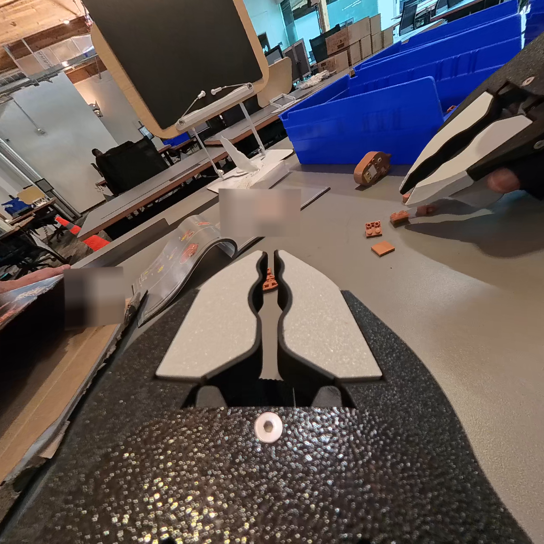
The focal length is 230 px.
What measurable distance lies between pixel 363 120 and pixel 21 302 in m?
0.521

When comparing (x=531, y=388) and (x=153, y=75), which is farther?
(x=153, y=75)

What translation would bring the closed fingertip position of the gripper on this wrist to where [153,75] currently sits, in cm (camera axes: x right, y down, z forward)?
(-26.2, -42.4, 36.2)

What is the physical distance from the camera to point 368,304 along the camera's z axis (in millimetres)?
193

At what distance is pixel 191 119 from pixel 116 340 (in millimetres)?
516

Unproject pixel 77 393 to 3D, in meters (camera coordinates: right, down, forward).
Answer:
(-0.183, 0.114, 0.214)

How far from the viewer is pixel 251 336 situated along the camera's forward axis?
7.4 cm

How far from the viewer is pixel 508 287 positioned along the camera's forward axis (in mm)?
161

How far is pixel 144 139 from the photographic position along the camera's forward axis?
90.91 inches

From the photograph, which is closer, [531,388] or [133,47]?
[531,388]

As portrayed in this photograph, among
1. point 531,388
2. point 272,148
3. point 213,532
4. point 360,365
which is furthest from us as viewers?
point 272,148

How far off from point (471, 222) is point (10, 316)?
1.665ft

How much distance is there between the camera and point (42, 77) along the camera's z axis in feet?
15.320

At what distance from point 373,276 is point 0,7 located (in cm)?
706.7

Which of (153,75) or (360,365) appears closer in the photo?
(360,365)

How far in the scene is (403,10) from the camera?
399.7 centimetres

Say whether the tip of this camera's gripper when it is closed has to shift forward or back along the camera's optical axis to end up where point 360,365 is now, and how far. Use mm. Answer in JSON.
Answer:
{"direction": "back", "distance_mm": 77}

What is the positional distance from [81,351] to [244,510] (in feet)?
1.175

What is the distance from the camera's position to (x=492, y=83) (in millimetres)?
188

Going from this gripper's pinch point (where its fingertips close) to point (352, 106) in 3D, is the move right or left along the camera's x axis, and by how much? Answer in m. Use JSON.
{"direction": "right", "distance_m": 0.116}

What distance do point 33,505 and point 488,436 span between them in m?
0.173

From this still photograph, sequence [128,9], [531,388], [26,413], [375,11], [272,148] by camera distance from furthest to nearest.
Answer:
[375,11]
[272,148]
[128,9]
[26,413]
[531,388]

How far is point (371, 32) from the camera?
2139mm

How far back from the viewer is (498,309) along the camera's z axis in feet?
0.504

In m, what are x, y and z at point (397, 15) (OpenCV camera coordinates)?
(2.658, -5.440, 4.839)

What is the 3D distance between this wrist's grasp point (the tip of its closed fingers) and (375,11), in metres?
7.472

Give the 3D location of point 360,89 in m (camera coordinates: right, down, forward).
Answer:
(0.192, -0.394, 0.494)
